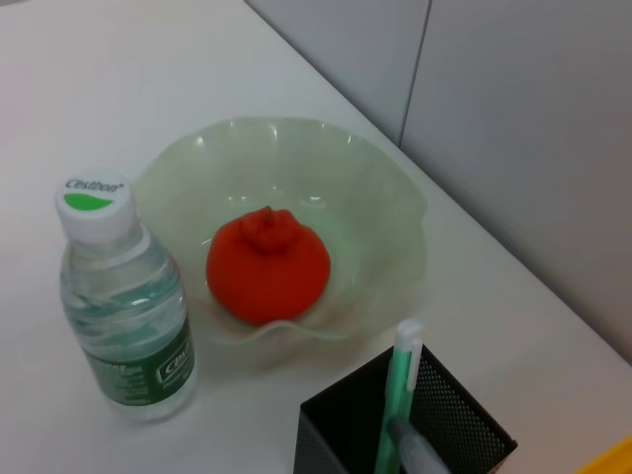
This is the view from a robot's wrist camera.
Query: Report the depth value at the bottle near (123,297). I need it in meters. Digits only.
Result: 0.288
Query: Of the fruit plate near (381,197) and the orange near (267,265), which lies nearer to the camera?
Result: orange
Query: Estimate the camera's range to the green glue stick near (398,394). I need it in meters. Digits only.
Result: 0.302
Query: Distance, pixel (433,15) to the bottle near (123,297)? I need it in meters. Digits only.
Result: 0.331
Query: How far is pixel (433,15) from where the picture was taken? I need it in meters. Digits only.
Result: 0.474
